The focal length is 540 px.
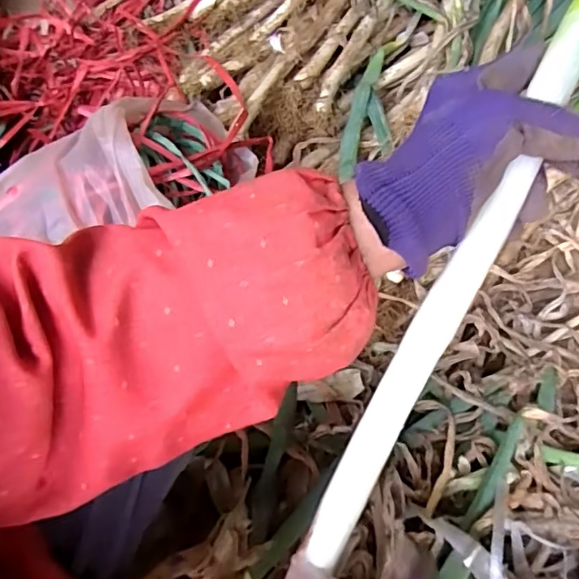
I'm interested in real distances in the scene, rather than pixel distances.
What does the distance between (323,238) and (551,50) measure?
176 mm

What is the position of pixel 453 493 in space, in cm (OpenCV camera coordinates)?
(18.1, 21.7, 62.6)

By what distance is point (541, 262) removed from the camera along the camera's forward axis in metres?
0.77

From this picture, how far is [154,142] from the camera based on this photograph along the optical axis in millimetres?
631

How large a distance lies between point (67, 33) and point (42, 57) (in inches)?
2.64

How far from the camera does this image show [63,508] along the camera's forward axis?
292 mm

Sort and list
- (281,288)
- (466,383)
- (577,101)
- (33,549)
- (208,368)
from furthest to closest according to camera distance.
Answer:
(577,101) > (466,383) > (33,549) > (208,368) > (281,288)

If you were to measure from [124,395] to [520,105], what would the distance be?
0.761ft

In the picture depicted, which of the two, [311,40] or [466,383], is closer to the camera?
[466,383]

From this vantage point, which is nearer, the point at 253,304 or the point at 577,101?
the point at 253,304

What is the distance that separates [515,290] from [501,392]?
171mm

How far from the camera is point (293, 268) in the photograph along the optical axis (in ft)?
0.79

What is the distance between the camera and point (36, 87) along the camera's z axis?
0.93 metres

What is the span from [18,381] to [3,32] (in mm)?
1037

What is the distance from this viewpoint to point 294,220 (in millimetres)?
240

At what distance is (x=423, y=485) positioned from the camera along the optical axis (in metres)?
0.62

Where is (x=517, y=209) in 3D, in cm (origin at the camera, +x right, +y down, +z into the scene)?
(12.0, -4.3, 27.7)

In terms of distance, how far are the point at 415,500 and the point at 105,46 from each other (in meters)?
0.89

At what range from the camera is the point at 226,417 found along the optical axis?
305 mm

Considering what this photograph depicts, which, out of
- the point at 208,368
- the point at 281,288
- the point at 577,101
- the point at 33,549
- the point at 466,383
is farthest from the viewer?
the point at 577,101

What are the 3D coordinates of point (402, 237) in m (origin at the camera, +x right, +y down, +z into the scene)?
(0.054, -0.026, 0.252)

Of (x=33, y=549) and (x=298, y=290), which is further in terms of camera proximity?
(x=33, y=549)

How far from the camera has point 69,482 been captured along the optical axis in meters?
0.28
